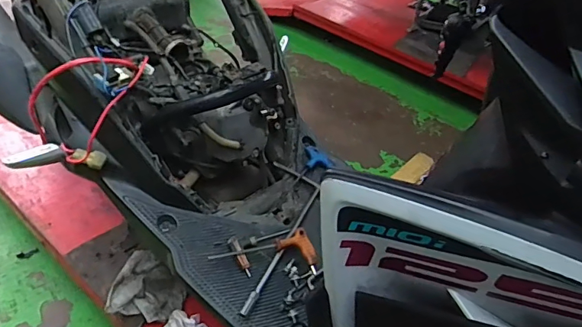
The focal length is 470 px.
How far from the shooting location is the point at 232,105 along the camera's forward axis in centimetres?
77.9

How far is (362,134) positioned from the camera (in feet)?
5.570

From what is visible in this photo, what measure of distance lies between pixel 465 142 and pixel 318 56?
1.900 meters

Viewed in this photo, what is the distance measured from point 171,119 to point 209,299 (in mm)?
300

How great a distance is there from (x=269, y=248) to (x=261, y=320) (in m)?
0.116

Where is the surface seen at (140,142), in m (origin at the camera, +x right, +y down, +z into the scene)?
(-0.230, -0.032, 0.708)

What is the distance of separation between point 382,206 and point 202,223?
453 millimetres

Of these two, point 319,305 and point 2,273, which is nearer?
point 319,305

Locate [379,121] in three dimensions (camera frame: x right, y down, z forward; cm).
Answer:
(32.0, -15.0, 167.5)

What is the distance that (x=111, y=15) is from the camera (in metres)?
0.834

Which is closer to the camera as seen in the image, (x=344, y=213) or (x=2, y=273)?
(x=344, y=213)

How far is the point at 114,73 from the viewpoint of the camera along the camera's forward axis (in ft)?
2.164

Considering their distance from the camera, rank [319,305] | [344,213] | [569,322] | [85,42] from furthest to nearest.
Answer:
[85,42], [319,305], [344,213], [569,322]

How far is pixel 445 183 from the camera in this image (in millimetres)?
482

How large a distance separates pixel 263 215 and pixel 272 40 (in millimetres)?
346

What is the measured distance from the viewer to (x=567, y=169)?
288 mm

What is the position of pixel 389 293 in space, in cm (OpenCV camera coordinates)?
(9.6, 12.6, 45.4)

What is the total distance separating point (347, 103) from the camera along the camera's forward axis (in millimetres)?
1976

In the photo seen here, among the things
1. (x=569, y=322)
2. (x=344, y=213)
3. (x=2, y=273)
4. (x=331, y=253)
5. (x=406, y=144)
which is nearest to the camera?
(x=569, y=322)

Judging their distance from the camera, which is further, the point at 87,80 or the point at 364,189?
the point at 87,80

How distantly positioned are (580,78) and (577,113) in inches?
0.80

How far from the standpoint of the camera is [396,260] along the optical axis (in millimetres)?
413

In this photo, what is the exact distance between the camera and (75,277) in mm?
1015
